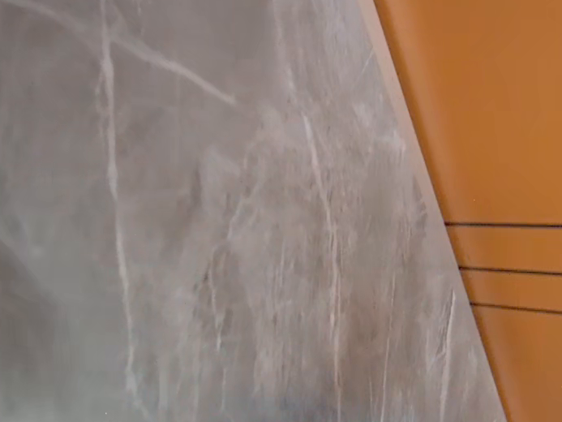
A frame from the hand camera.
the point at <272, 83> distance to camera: 191 millimeters
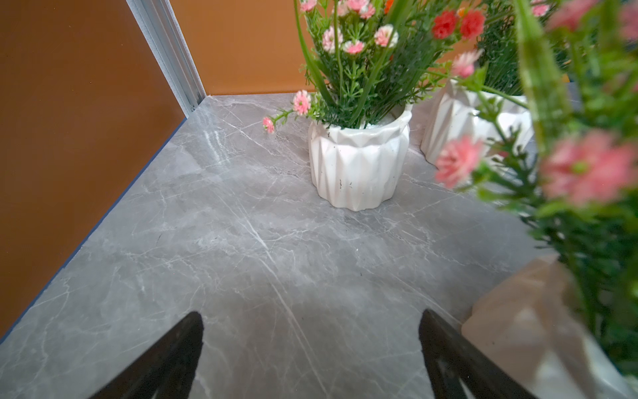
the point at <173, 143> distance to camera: 319 millimeters
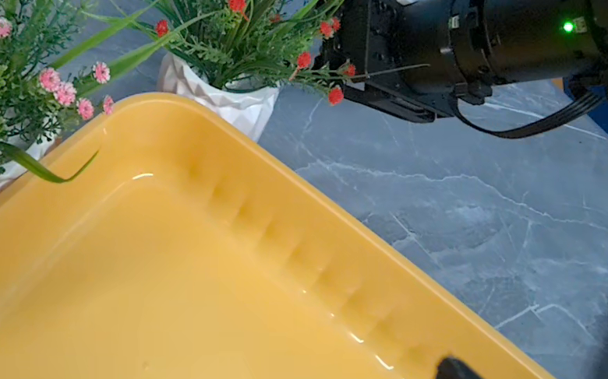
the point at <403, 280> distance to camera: 350 millimeters
